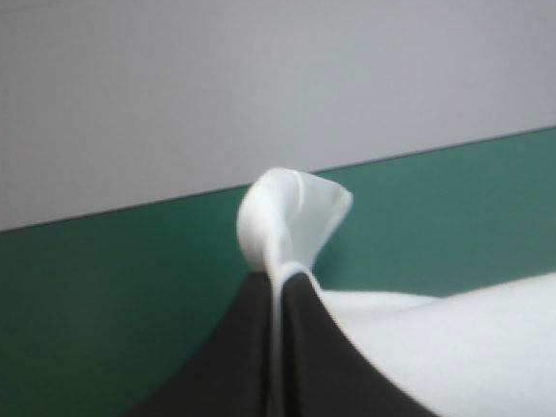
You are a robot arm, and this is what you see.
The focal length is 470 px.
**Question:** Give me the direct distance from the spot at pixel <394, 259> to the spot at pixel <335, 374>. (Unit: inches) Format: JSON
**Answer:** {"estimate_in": 12}

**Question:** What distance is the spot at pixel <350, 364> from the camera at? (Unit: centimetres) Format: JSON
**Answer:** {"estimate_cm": 8}

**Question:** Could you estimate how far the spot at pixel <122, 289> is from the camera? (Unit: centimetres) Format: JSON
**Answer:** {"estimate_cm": 38}

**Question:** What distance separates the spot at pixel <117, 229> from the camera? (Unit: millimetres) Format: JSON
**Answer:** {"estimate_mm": 403}

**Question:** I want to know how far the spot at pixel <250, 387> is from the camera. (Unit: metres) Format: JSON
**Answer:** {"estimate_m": 0.07}

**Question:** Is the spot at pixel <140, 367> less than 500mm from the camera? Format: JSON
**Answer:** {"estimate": true}

